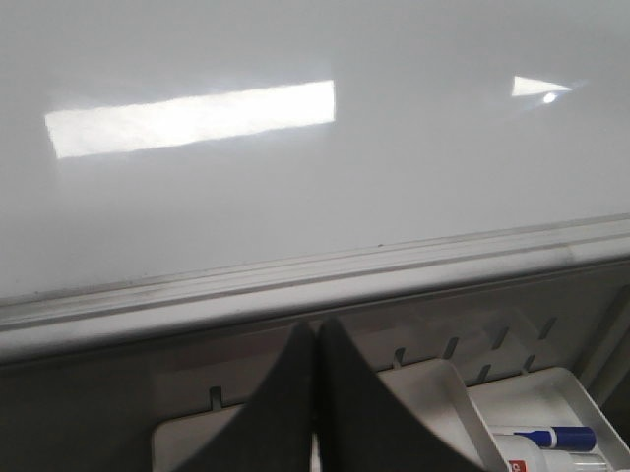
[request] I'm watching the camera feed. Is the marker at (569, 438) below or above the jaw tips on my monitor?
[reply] below
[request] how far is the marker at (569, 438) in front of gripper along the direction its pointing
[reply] roughly 16.5 centimetres
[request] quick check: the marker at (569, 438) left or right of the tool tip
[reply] right
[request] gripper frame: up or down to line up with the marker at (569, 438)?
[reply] down
